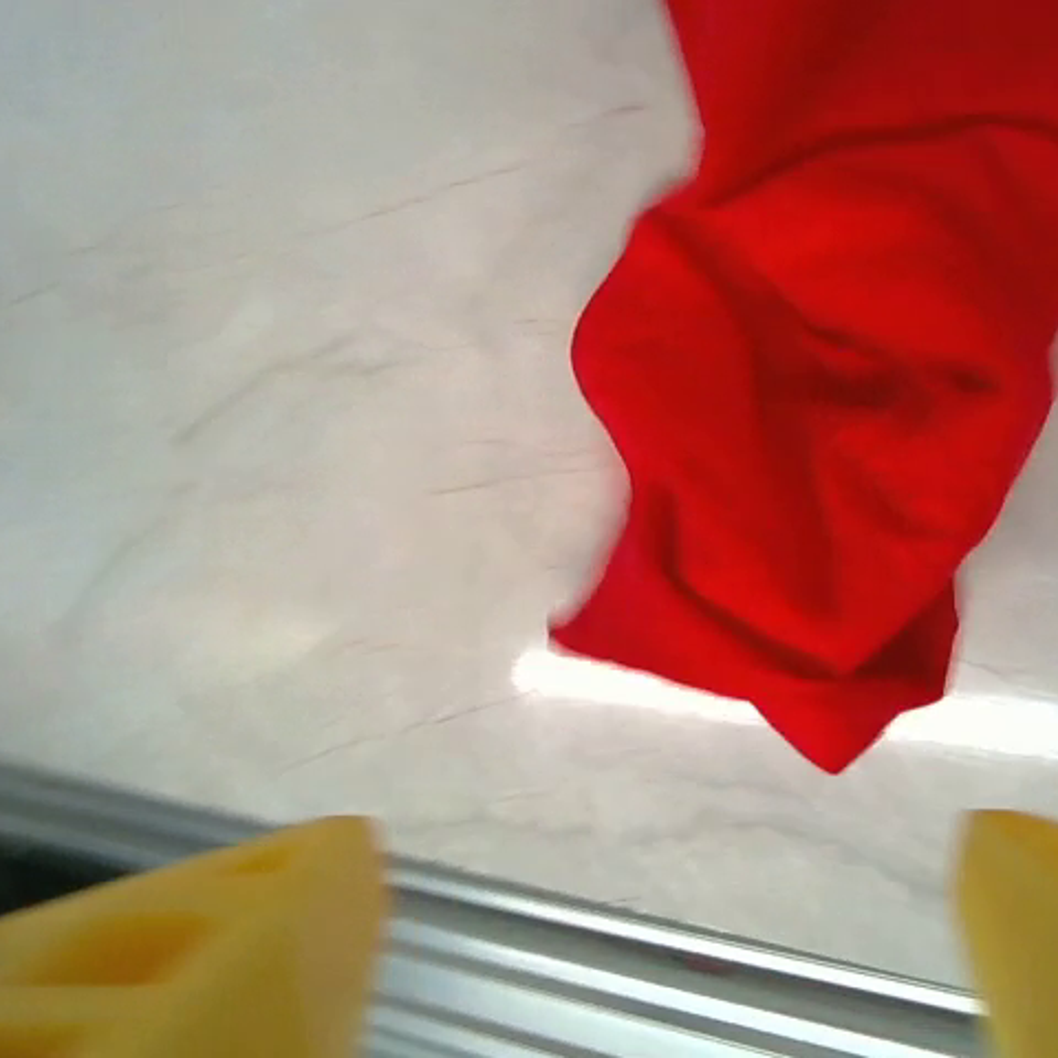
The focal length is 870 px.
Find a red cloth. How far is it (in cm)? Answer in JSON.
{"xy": [816, 336], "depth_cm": 24.9}
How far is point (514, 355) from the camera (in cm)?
29.3
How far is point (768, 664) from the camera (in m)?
0.27
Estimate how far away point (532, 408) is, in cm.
29.5
